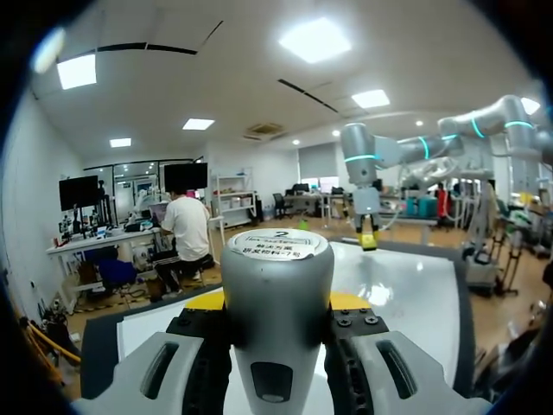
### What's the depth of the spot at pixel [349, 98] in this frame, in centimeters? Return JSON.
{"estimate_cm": 265.3}

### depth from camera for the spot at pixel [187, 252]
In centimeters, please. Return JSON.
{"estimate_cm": 147.8}

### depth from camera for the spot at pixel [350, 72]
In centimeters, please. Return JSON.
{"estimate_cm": 185.3}

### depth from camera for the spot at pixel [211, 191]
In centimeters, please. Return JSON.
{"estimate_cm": 484.9}

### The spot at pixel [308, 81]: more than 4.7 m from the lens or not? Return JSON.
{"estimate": false}

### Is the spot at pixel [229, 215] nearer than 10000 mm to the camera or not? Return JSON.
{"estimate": true}

